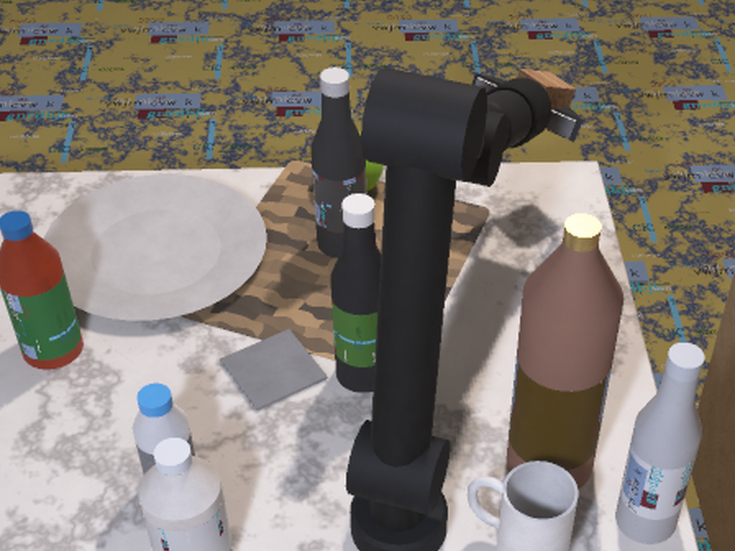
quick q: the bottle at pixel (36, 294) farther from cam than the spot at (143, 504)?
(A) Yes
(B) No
A
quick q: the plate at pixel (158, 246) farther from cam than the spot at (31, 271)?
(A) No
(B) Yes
B
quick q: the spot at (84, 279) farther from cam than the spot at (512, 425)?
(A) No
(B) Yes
B
